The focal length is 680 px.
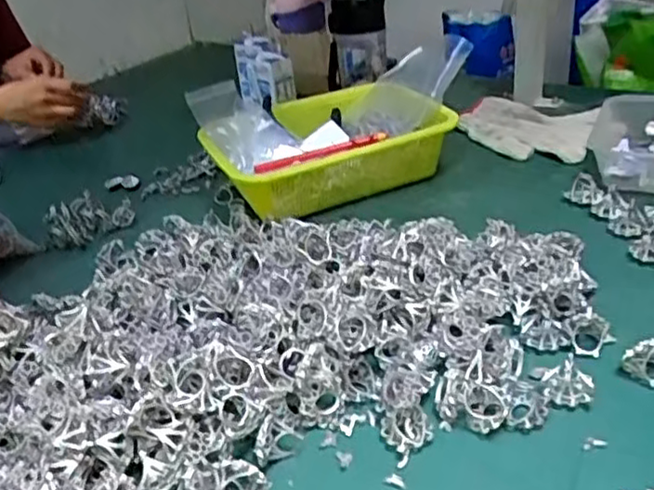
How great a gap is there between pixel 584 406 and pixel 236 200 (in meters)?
0.470

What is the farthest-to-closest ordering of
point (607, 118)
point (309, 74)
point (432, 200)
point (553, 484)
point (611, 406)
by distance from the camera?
point (309, 74) → point (607, 118) → point (432, 200) → point (611, 406) → point (553, 484)

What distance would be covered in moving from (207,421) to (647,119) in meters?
0.622

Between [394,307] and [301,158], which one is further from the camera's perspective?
[301,158]

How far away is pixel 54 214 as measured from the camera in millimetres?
803

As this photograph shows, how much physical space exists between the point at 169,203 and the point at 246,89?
292 mm

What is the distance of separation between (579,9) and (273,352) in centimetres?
171.0

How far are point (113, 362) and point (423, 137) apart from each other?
427 mm

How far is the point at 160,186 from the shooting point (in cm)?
87.3

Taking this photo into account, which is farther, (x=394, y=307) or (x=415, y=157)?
(x=415, y=157)

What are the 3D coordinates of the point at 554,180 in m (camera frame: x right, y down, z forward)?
(0.253, -0.072, 0.752)

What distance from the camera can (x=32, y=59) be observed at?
3.787ft

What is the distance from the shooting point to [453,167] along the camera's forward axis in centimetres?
82.4

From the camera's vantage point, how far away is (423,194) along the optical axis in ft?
2.551

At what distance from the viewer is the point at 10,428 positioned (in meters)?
0.447

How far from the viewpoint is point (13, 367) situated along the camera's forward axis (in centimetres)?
48.9

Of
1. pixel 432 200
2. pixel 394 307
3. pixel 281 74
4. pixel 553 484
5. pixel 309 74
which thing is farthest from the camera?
pixel 309 74

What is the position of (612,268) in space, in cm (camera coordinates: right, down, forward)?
(24.7, 2.0, 58.5)

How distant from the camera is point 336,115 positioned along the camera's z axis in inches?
35.02

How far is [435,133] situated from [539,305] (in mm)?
290

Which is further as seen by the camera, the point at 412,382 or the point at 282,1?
the point at 282,1

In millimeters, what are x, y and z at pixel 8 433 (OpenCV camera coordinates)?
(-211, 125, 447)

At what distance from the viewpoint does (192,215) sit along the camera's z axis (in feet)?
2.604
